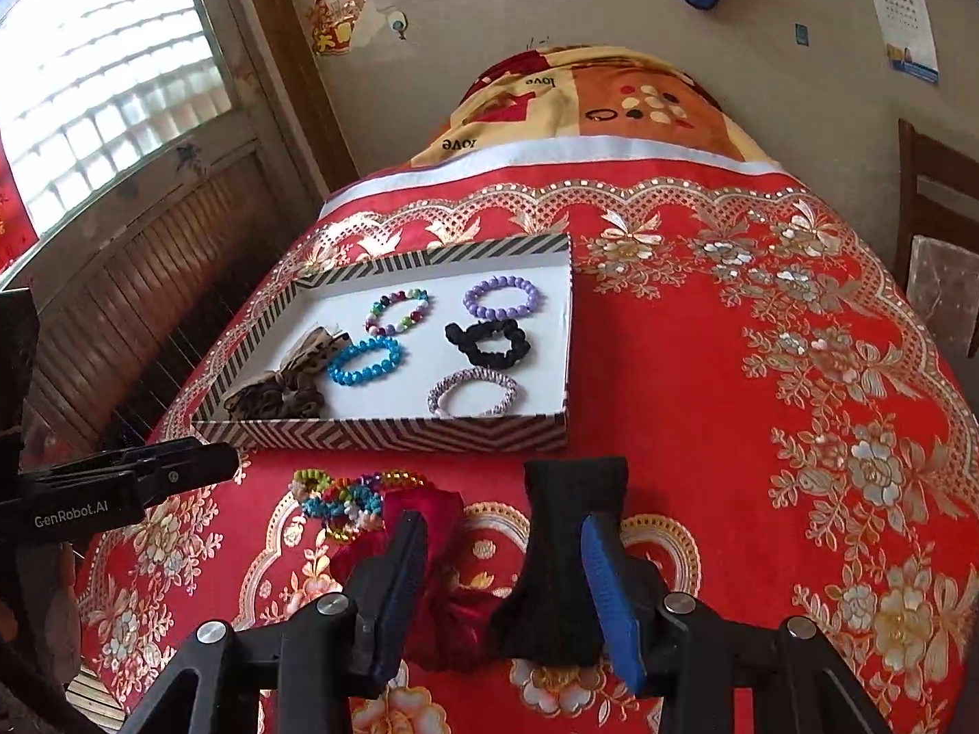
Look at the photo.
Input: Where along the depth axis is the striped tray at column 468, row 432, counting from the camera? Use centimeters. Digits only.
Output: 25.1
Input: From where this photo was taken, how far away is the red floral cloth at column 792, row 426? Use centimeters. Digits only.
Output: 22.8
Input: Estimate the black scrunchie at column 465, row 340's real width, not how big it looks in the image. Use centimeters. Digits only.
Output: 5.4
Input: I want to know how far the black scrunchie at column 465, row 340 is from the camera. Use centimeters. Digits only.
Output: 31.4
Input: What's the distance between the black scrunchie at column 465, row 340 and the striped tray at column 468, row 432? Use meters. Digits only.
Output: 0.092
